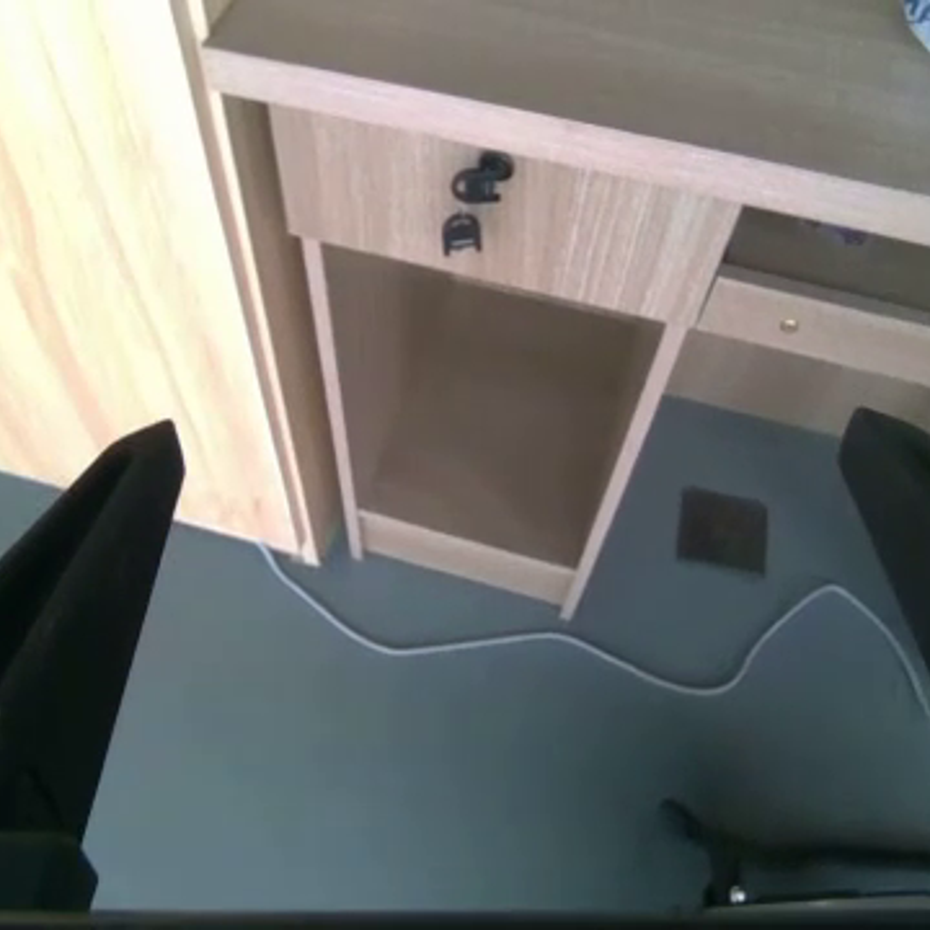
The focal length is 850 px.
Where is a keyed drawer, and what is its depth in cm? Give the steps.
Position in the image: (598, 241)
Edge pixels: (279, 168), (715, 266)
Size in pixels = √((715 − 279)² + (266 − 168)²) = 447 px
True size ≈ 29.7 cm
Depth = focal length × true size / size in pixels = 850 × 29.7 / 447 = 56.5 cm
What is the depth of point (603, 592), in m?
1.13
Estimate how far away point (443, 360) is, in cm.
114.4
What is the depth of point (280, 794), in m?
1.00
